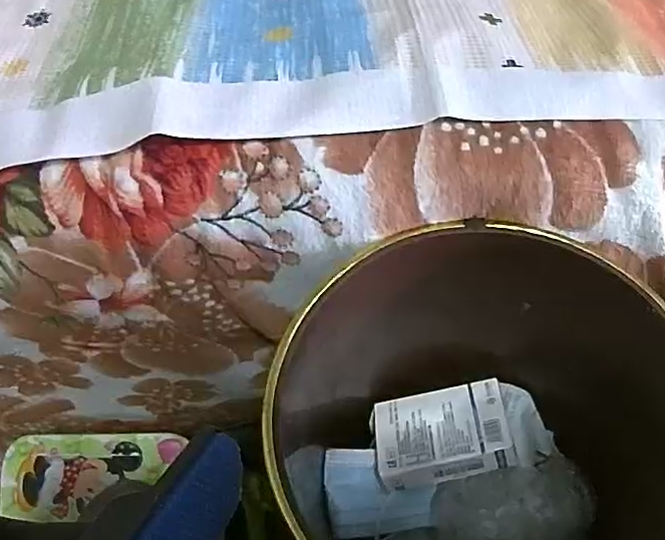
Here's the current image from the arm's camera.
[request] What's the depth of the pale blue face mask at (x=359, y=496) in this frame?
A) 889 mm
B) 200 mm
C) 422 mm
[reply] C
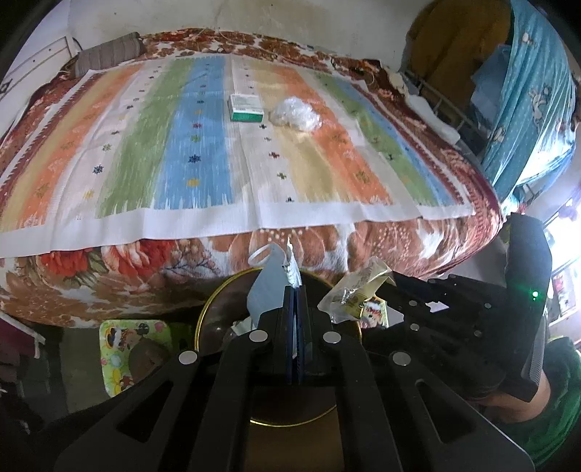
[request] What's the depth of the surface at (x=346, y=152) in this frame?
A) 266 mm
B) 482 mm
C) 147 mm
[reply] B
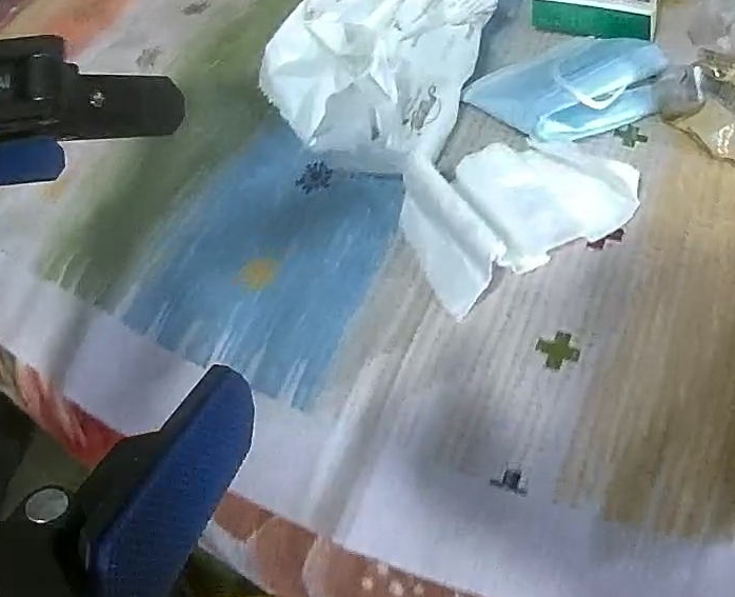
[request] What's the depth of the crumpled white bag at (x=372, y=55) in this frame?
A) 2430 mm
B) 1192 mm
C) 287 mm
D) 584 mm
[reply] C
